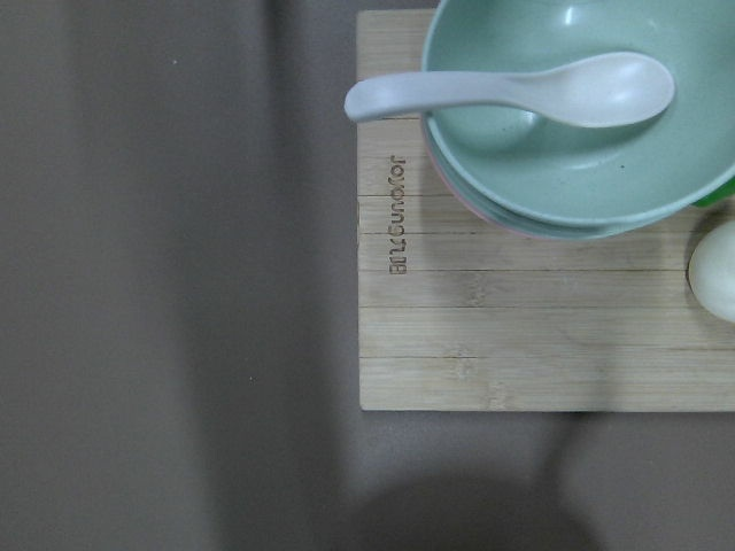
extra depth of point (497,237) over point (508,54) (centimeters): 6.4
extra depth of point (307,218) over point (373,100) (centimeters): 11.9
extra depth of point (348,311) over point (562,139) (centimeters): 7.4
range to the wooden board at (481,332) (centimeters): 32.6
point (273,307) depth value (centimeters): 34.0
